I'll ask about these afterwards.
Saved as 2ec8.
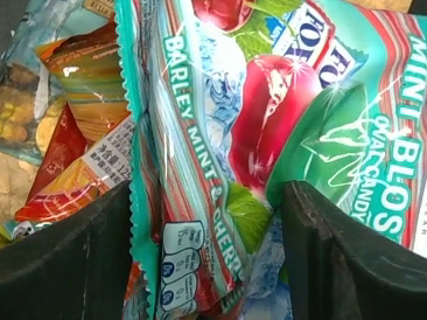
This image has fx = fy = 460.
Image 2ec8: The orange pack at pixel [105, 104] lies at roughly 187 mm from the camera.
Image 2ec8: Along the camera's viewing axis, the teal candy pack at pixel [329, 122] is 140 mm out.
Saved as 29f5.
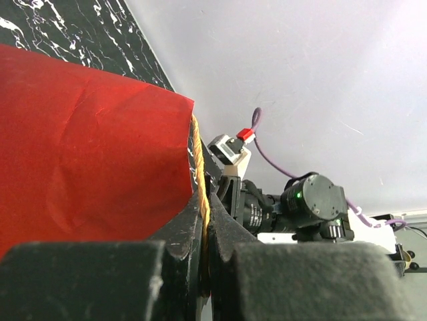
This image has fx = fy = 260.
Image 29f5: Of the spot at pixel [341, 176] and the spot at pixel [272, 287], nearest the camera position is the spot at pixel [272, 287].
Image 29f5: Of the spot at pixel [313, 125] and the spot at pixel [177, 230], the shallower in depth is the spot at pixel [177, 230].
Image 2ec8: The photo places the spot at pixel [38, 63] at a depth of 209 mm.
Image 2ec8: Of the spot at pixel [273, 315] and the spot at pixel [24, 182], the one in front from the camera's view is the spot at pixel [273, 315].
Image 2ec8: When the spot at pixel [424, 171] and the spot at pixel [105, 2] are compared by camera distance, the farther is the spot at pixel [105, 2].
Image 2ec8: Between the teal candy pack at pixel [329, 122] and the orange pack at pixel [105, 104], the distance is 93 mm.
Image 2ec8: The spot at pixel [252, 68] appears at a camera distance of 132 mm.
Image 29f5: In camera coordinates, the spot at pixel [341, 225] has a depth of 389 mm.
